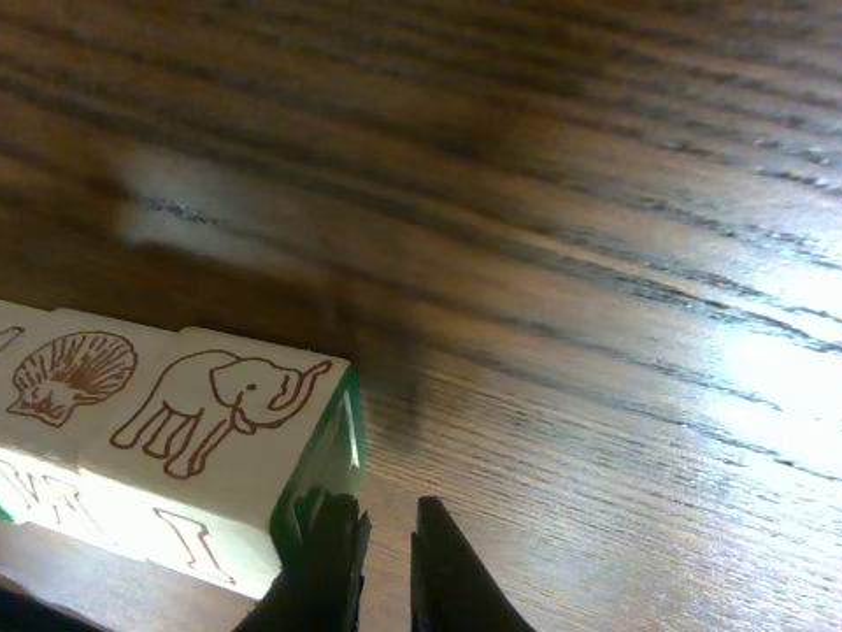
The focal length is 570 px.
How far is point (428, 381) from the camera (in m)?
0.086
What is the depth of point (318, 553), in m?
0.071
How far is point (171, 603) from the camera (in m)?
0.225
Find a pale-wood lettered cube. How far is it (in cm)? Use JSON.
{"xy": [199, 450], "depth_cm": 8.0}
